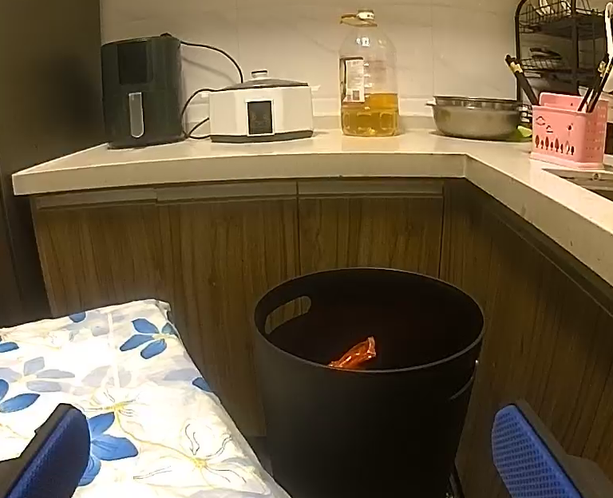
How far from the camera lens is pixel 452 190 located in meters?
0.97

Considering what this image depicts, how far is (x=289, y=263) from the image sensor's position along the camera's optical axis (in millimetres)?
1024

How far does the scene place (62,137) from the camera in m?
1.19

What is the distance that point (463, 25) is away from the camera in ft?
4.49

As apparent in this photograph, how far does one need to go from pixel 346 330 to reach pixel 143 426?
26.7cm

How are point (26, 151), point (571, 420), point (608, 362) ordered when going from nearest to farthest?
point (608, 362) → point (571, 420) → point (26, 151)

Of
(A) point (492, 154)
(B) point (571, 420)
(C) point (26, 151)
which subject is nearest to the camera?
(B) point (571, 420)

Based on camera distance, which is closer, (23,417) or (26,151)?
(23,417)

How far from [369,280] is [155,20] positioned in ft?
4.04

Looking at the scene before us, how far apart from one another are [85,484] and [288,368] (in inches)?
7.56

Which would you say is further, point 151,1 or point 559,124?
point 151,1

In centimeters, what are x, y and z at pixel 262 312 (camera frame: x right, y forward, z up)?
(-4.4, 49.5, -6.4)

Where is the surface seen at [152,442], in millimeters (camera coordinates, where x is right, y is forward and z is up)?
(-133, 389, -167)

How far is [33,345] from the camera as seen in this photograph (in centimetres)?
55.2

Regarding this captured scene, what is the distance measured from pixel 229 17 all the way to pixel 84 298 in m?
0.92

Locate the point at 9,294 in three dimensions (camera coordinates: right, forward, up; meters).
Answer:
(-0.658, 0.950, -0.093)

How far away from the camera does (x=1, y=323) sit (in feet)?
3.14

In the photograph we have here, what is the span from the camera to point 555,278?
0.59 m

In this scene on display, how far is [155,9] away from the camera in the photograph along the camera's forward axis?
4.490 feet

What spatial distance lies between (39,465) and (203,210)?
94.6cm

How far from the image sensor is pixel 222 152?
990 mm

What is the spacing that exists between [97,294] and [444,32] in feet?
4.04

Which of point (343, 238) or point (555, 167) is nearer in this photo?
point (555, 167)
